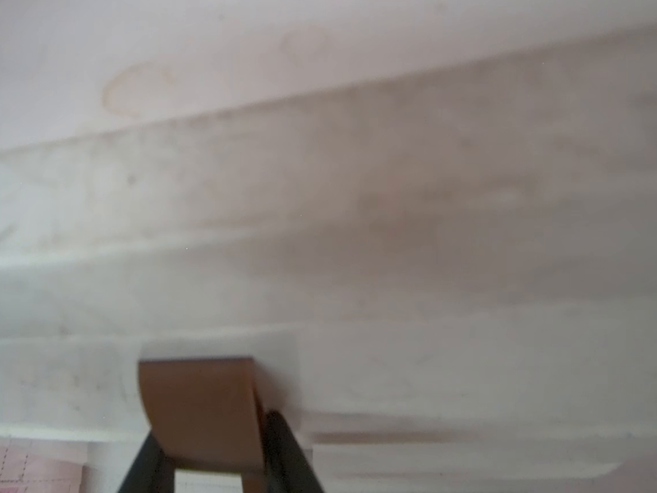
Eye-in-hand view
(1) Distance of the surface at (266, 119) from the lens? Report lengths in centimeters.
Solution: The camera sees the surface at (266, 119) at a depth of 4.6 cm.
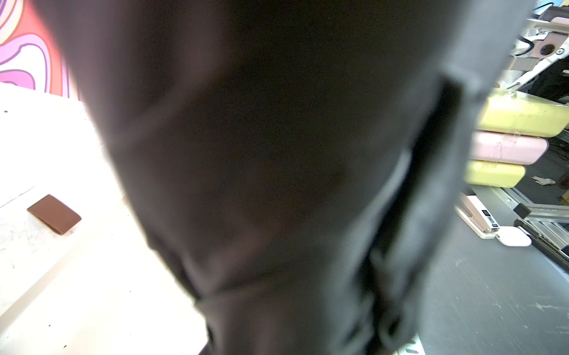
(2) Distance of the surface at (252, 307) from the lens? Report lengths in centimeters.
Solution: The camera sees the surface at (252, 307) at a depth of 5.7 cm.
